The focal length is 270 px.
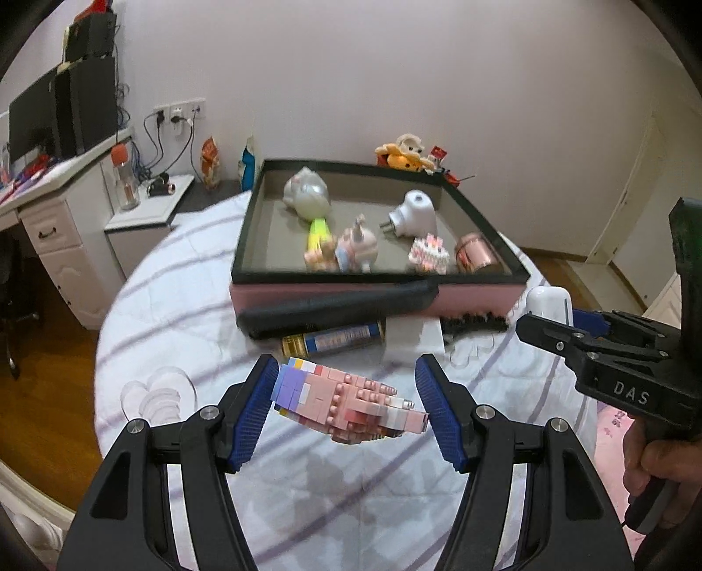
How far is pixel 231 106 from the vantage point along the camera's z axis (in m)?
0.841

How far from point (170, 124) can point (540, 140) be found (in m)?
1.952

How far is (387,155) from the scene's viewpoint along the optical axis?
100.6cm

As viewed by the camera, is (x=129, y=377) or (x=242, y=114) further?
(x=242, y=114)

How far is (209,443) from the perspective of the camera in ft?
0.191

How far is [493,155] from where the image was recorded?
3.910ft

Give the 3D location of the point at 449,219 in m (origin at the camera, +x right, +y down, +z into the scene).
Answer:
(0.158, -0.105, 0.376)

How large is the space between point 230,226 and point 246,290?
0.157m

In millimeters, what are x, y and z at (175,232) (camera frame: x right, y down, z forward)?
(-210, -71, 285)

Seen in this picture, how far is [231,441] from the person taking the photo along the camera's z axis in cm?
6.3

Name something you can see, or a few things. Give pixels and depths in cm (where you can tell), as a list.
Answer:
- white desk [57,206]
- white case [548,302]: 14.1 cm
- black comb-like bar [338,307]: 18.4 cm
- black brush [474,324]: 23.9 cm

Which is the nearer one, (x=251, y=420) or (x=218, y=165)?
(x=251, y=420)

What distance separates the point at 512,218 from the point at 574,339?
183.0 centimetres

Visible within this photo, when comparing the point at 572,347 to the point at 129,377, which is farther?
the point at 129,377

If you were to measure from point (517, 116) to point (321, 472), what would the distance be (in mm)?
1669

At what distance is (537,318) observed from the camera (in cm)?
13.5

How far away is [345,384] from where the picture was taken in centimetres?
9.4

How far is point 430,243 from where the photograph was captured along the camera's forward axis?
284 mm
